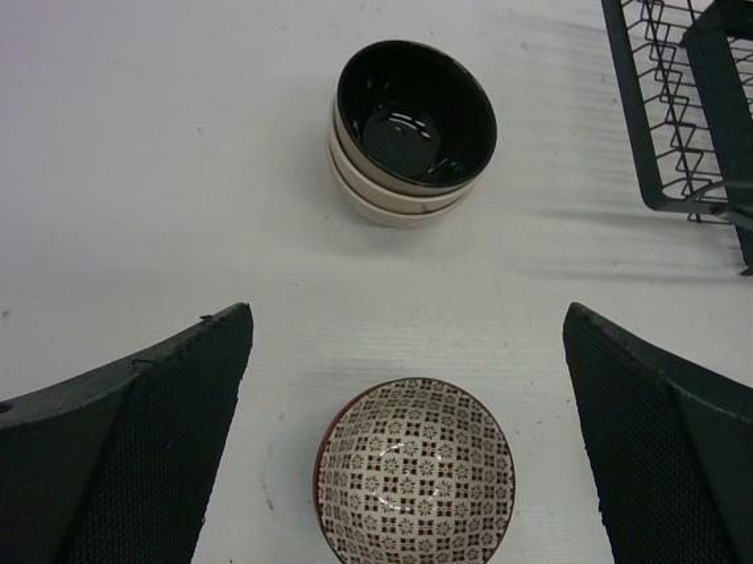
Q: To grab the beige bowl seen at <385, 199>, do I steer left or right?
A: left
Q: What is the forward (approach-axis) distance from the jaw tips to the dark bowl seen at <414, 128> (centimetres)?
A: 24.9 centimetres
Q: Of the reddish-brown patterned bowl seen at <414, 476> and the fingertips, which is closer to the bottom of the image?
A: the reddish-brown patterned bowl seen at <414, 476>
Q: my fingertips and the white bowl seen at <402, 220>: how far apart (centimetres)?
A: 22.8 centimetres
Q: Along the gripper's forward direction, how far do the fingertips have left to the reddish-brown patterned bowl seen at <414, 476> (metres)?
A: 0.038 metres
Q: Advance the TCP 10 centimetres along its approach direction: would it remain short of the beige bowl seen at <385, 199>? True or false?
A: true
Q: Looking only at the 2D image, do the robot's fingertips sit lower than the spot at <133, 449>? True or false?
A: false
